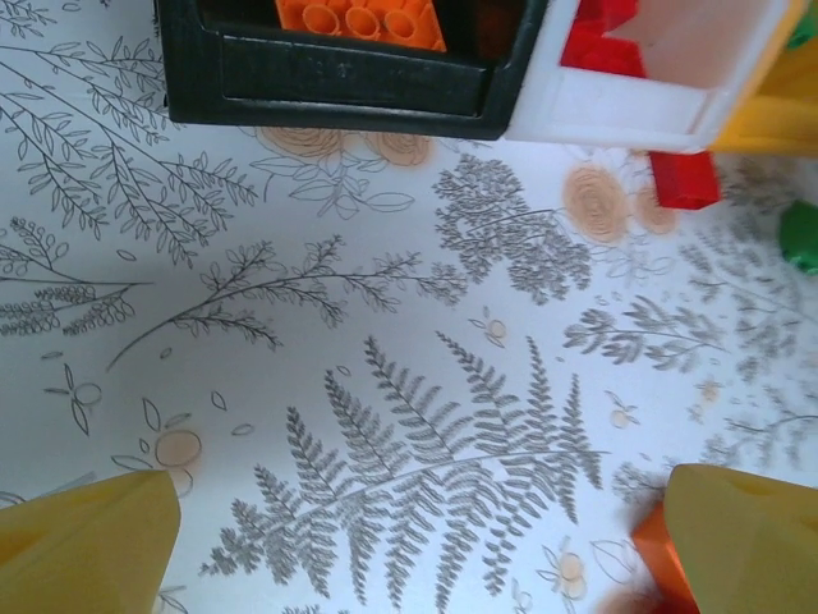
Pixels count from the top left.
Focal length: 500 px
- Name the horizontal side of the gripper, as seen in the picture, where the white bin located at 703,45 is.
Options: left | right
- right
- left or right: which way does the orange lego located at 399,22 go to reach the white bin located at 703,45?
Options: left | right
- right
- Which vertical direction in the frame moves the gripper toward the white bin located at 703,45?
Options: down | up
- up
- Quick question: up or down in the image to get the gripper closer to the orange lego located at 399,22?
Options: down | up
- up
